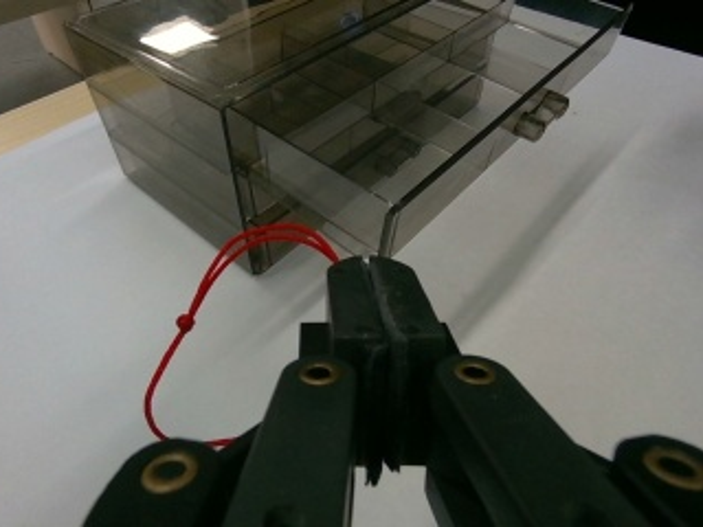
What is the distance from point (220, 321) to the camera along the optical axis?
0.803ft

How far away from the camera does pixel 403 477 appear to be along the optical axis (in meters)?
0.198

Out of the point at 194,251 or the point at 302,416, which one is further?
the point at 194,251

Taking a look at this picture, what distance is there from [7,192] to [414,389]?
0.340 m

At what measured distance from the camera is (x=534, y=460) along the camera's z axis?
55 millimetres

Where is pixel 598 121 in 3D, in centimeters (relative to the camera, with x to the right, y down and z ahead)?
(18.9, -10.9, 37.3)

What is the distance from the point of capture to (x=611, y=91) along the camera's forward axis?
15.94 inches

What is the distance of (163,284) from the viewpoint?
260 millimetres

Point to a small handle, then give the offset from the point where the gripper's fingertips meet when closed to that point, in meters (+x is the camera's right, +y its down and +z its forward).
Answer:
(541, 113), offset (0.083, -0.076, 0.111)

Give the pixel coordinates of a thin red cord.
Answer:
[187,321]

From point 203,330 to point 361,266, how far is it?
14.7 cm

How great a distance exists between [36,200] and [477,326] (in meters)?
0.288

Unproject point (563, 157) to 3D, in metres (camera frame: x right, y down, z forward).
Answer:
(0.149, -0.075, 0.344)

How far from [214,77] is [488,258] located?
0.176 m

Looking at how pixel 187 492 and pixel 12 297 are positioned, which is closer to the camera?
pixel 187 492

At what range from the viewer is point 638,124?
372 millimetres

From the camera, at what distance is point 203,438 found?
0.204 m

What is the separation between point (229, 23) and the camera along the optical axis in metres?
0.268

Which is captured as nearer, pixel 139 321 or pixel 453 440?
pixel 453 440
